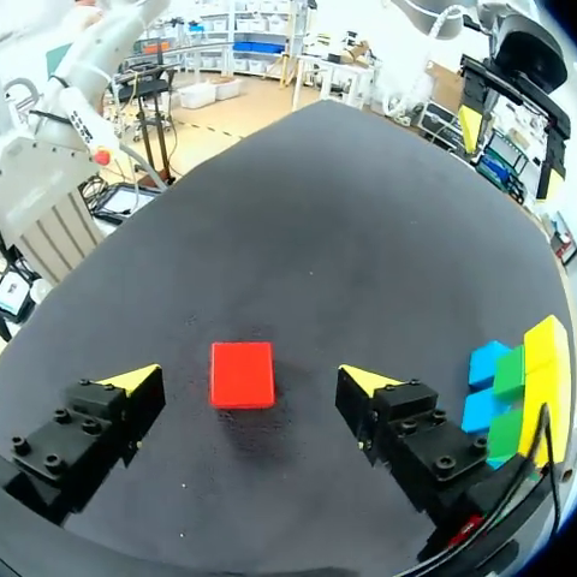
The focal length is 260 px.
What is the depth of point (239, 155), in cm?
26.7
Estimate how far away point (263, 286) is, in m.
0.172
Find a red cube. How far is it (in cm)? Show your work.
Position in the image: (242, 366)
Edges: (210, 376), (273, 376)
Apparent size = 273 − 210 = 63 px
Real size ≈ 2.8 cm
Depth = focal length × real size ÷ apparent size = 260 × 2.8 ÷ 63 = 11.6 cm
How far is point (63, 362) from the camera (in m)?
0.127
